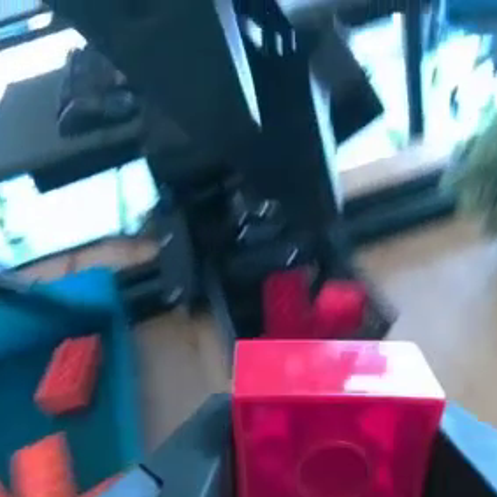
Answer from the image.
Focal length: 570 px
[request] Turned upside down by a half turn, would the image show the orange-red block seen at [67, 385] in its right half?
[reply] Yes
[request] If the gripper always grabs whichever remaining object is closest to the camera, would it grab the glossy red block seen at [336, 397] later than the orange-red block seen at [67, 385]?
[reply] No
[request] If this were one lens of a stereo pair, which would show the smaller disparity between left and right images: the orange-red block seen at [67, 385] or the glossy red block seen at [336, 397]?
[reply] The orange-red block
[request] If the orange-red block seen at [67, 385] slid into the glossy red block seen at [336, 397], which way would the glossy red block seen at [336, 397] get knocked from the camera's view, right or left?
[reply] Right
